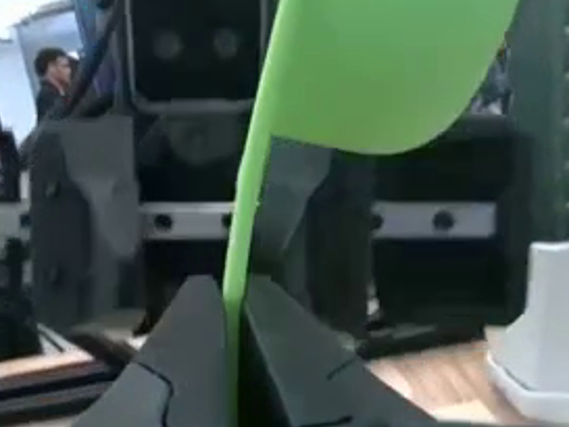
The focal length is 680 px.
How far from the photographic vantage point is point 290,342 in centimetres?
8.2

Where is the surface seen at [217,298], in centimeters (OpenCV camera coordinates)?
(-1.0, 1.2, 9.6)

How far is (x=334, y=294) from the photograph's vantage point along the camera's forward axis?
163mm

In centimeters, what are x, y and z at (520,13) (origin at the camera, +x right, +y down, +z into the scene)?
(16.9, -14.8, 53.3)

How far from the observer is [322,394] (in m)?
0.070

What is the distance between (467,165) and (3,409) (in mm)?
605

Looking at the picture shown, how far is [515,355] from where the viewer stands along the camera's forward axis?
56.5 centimetres

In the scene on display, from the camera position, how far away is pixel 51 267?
0.509ft

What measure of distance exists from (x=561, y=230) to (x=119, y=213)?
450 mm

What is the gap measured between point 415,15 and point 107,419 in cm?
6.9

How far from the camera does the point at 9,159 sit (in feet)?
0.682

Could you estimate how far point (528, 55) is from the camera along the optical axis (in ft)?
1.754

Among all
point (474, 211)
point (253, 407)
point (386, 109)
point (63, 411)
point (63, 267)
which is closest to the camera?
point (253, 407)

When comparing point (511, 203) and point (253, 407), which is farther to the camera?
point (511, 203)

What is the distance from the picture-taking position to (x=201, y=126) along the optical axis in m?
0.205

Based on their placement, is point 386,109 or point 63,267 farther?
point 63,267

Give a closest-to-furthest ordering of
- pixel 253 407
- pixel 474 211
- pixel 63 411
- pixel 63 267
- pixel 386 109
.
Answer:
pixel 253 407, pixel 386 109, pixel 63 267, pixel 474 211, pixel 63 411

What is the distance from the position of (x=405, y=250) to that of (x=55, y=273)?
0.343 feet

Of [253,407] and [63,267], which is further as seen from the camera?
[63,267]

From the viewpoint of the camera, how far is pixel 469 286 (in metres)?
0.212

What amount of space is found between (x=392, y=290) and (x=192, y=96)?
3.27 inches

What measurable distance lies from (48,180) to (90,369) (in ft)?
2.000

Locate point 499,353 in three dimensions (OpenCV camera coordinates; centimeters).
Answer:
(16.7, 11.1, 58.8)
